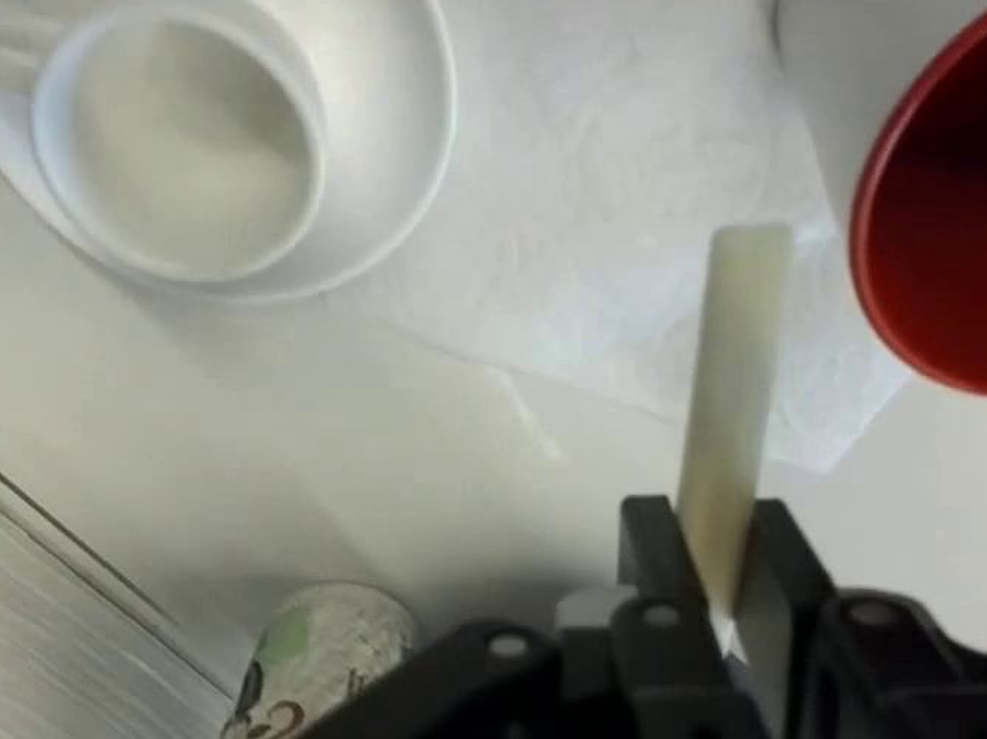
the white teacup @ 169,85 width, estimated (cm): 6
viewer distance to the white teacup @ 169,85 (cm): 24
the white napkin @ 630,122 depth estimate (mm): 292
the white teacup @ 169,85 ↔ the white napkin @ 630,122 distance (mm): 120
